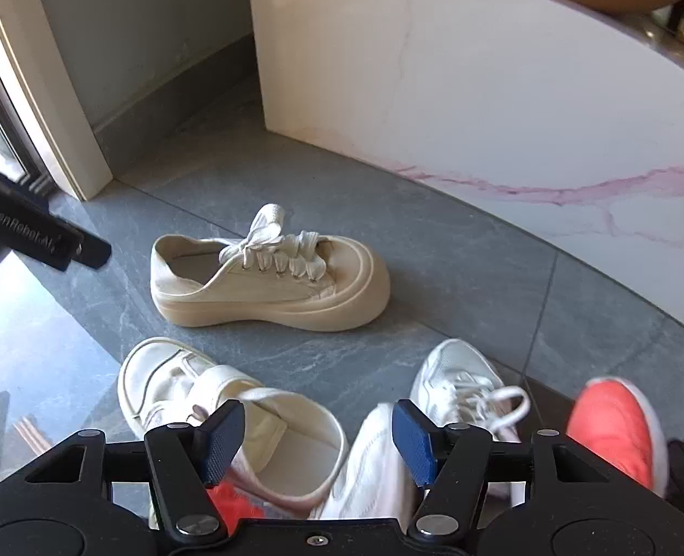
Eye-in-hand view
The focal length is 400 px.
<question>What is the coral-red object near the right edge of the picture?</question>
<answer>It looks like a coral-red shoe with a pale sole edge.</answer>
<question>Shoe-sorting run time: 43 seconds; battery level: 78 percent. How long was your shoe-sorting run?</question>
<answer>43 seconds.</answer>
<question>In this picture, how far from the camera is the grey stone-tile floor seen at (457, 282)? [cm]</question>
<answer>43.2 centimeters</answer>
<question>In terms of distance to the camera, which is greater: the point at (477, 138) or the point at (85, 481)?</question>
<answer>the point at (477, 138)</answer>
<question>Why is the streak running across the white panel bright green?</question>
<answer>The streak on the white panel is pink, not green.</answer>
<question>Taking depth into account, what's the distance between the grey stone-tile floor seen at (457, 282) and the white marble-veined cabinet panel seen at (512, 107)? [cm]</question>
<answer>20.4 centimeters</answer>
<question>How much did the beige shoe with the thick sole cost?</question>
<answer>Can't tell from the photo.</answer>
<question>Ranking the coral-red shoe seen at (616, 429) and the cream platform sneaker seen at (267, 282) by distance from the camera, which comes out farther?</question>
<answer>the cream platform sneaker</answer>
